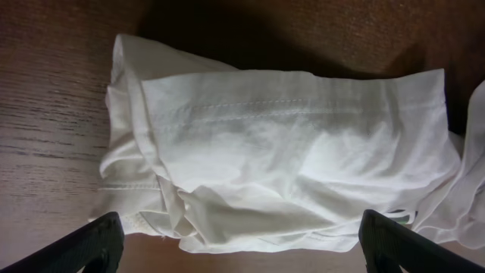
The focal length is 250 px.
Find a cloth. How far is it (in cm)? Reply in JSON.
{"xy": [253, 158], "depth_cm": 13.0}
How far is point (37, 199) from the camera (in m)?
0.174
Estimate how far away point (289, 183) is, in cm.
14.7
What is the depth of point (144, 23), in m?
0.122
